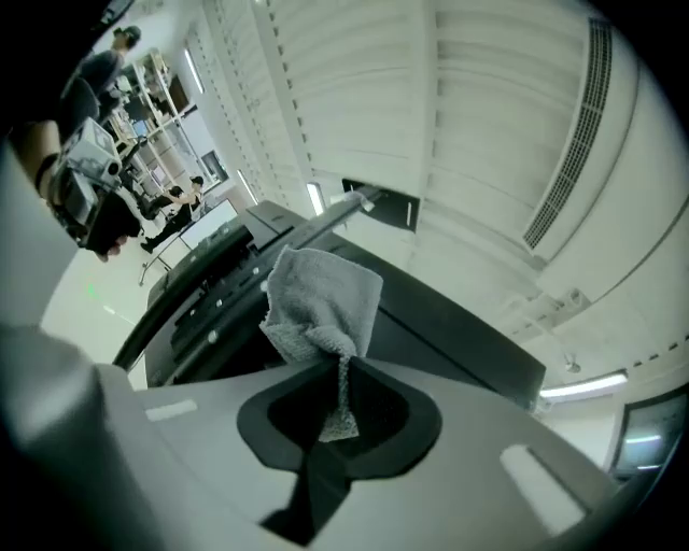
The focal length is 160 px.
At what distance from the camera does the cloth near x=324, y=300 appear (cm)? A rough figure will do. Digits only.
12

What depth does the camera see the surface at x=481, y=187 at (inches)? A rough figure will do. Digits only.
37

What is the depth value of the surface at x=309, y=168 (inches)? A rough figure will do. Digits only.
84

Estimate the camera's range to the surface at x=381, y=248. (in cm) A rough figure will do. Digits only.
211

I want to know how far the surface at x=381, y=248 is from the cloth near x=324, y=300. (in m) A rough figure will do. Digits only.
2.09

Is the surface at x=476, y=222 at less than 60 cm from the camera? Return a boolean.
false

